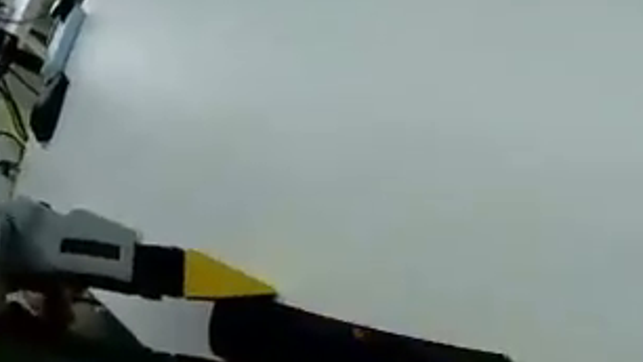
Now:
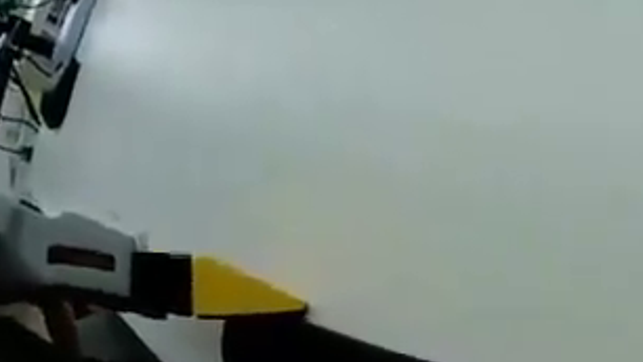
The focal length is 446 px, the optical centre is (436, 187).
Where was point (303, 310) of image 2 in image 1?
[272, 293]
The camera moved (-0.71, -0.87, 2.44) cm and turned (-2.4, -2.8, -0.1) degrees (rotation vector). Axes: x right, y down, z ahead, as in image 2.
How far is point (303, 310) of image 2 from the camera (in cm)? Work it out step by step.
In image 1: (272, 293)
Lens distortion: too large to triangulate
Depth by eye ≈ 14.4 cm
